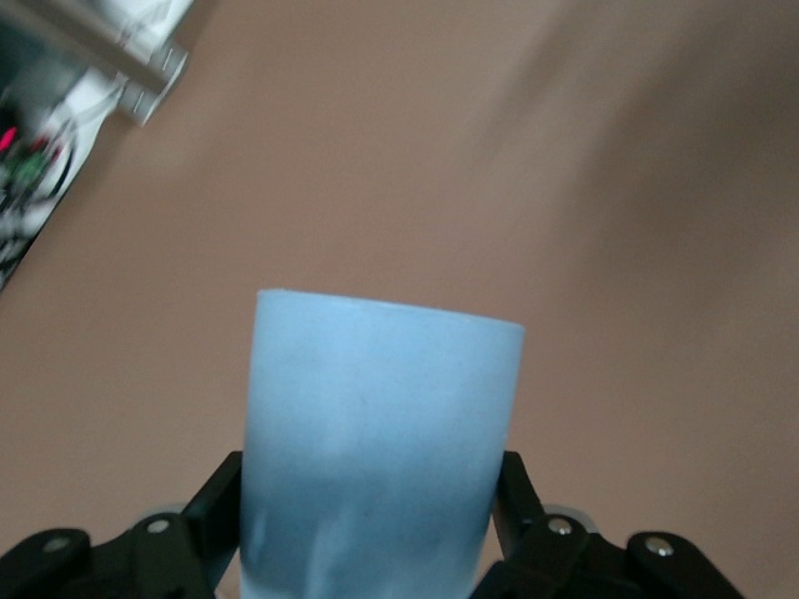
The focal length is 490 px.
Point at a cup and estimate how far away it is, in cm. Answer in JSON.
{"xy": [381, 402], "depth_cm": 10.9}
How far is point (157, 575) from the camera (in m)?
0.089
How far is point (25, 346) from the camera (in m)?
0.579
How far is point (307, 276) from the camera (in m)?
0.523
